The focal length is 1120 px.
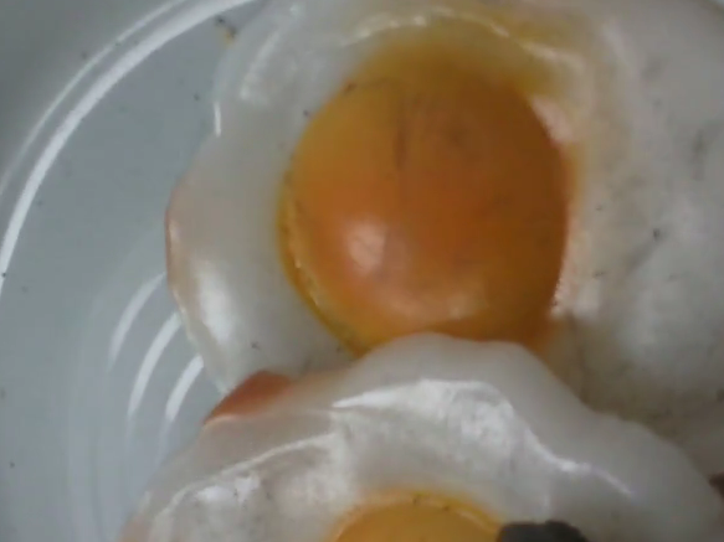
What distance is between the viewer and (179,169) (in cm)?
16.0

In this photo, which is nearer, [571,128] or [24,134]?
[571,128]

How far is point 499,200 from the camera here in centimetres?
12.5

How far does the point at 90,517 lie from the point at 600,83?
11.2 centimetres

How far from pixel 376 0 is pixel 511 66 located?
0.73 inches

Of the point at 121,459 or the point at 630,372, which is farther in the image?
the point at 121,459

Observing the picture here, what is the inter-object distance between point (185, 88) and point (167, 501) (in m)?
0.057

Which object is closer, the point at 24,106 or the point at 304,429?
the point at 304,429

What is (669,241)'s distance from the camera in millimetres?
118

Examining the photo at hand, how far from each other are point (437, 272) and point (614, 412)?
2.4cm

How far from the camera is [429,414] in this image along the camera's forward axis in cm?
12.8

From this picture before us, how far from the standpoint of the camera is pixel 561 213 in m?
0.124

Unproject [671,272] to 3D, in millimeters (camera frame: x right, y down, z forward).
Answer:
(31, 0, 119)

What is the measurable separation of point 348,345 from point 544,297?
1.06 inches

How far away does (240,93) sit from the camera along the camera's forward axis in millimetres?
146

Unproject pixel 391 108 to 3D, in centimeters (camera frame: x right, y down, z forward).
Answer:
(0.3, -1.8, 13.0)

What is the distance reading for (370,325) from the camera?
0.444 ft

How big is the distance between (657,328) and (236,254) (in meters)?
0.055

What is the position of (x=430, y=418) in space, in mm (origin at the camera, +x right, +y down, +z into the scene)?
(8, 17, 128)

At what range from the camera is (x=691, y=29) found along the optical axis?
4.54 inches

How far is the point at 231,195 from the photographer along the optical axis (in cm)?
14.8
